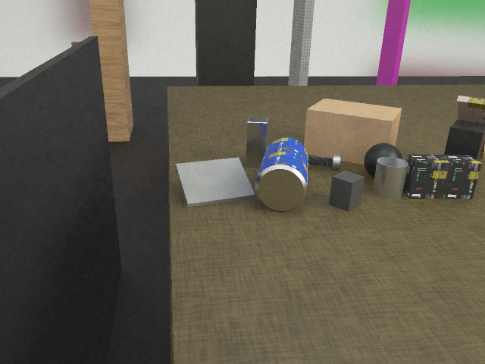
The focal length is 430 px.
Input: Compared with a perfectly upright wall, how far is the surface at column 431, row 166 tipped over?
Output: about 1 degree
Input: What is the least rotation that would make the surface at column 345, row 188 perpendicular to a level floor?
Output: about 0 degrees
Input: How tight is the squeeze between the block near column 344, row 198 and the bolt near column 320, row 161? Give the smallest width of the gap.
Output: about 3.7 inches
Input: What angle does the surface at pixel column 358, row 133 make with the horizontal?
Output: about 90 degrees
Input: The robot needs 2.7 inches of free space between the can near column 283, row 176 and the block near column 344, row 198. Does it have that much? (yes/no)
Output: no
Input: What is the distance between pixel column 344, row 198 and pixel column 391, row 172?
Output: about 3.2 inches
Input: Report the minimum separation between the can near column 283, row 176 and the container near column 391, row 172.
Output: about 3.7 inches
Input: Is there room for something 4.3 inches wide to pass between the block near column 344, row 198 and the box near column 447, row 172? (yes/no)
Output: no
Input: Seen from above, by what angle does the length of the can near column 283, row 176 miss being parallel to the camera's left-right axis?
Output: about 81 degrees
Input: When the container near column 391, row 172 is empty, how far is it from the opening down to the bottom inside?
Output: about 1.8 inches
